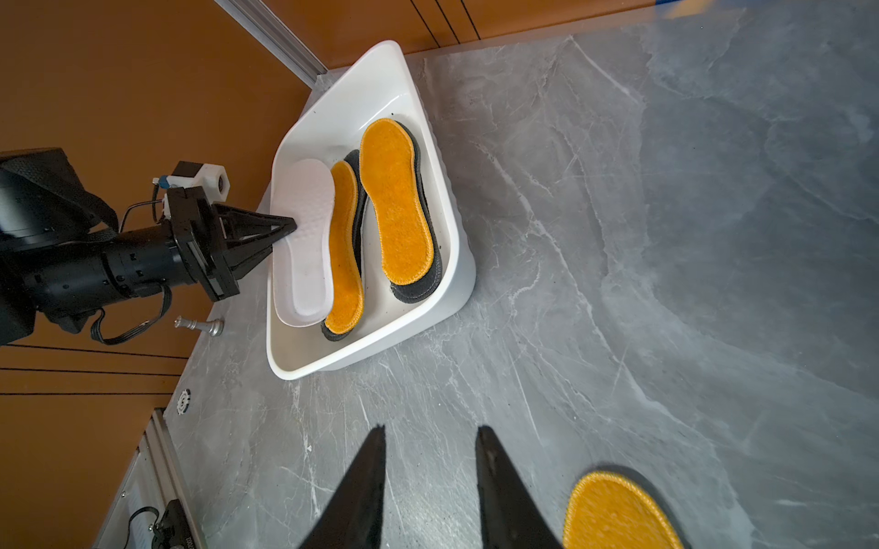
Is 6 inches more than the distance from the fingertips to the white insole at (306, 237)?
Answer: No
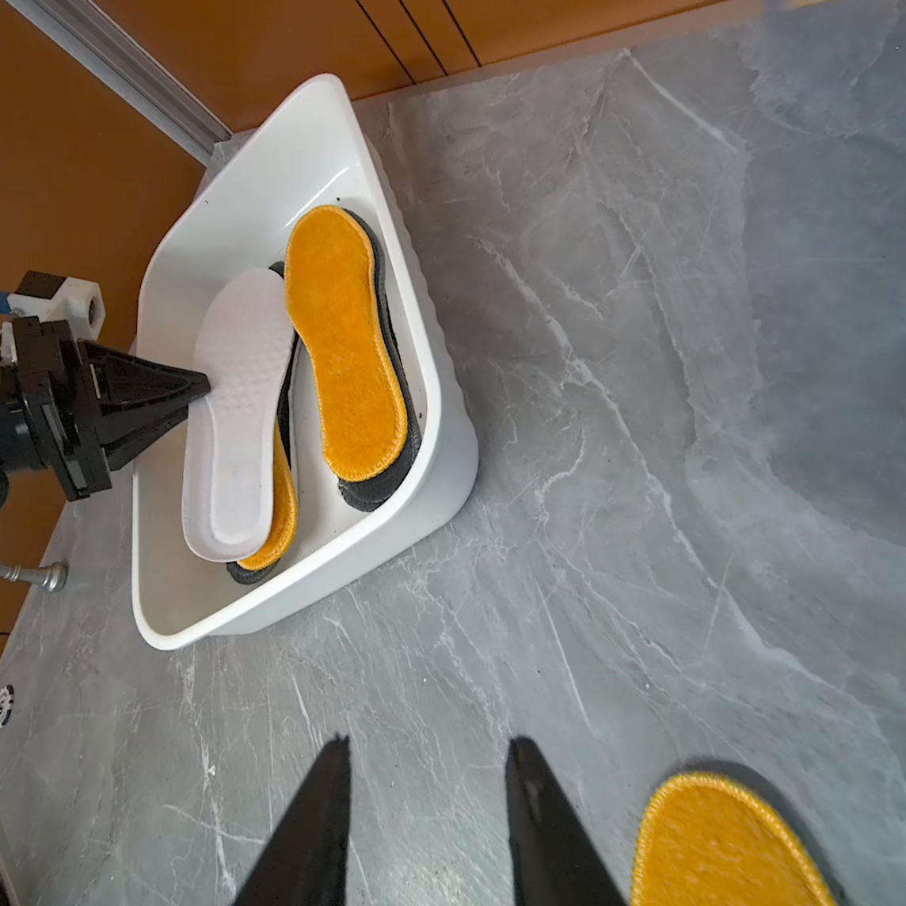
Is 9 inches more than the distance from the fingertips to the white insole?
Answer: No
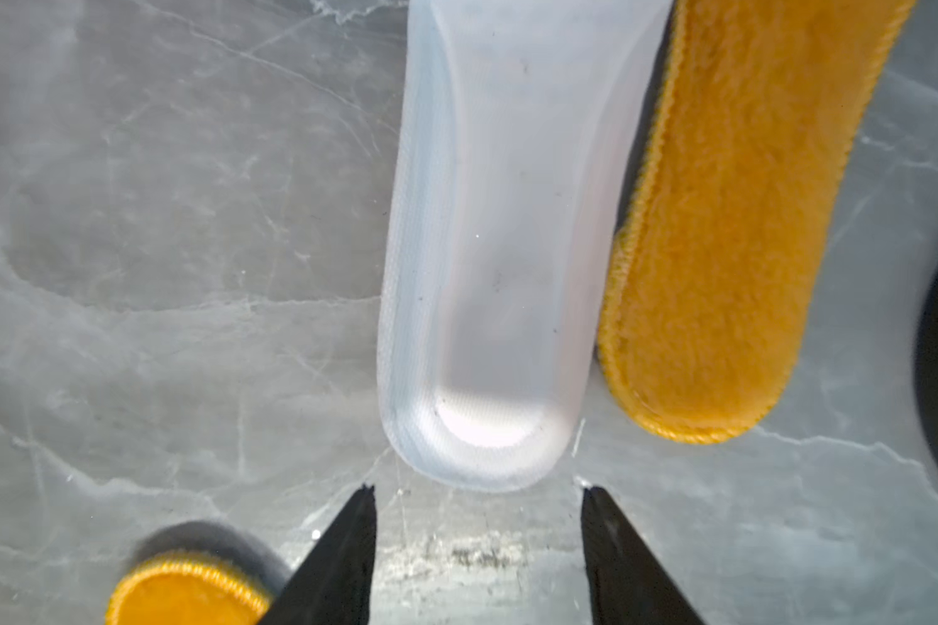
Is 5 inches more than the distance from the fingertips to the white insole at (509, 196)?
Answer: Yes
